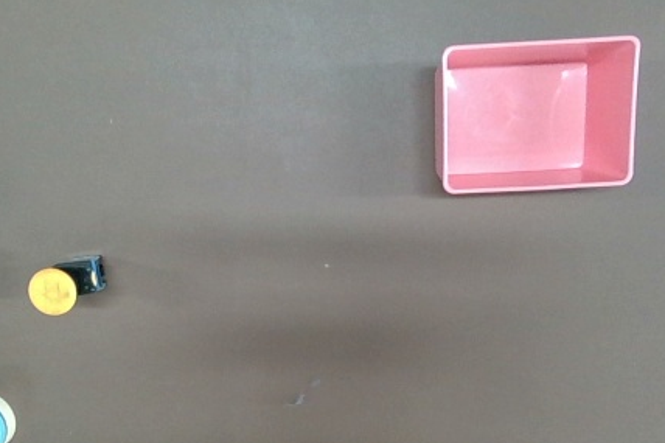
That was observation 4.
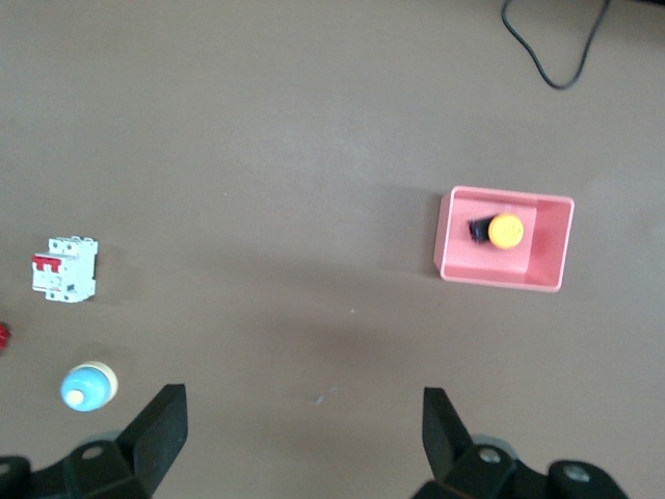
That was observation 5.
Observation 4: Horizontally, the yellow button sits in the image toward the left.
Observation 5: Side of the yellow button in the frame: right.
